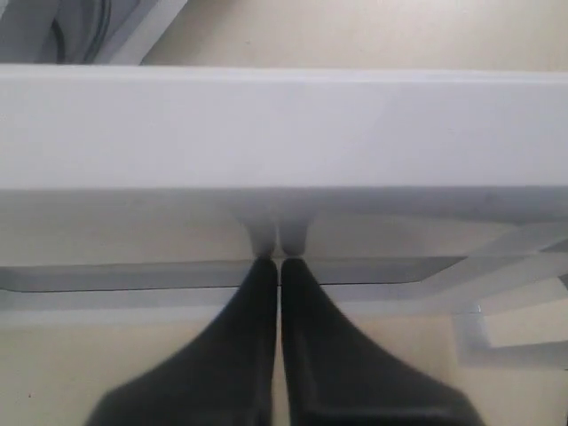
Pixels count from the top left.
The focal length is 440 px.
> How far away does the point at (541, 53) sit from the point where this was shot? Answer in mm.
Approx. 428 mm.
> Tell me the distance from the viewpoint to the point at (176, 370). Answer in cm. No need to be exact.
Approx. 6 cm.
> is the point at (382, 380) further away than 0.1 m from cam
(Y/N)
N.
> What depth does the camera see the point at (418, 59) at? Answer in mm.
Approx. 417 mm.
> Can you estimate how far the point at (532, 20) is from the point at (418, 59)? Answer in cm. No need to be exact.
Approx. 13 cm.
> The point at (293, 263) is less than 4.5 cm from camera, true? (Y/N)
N.
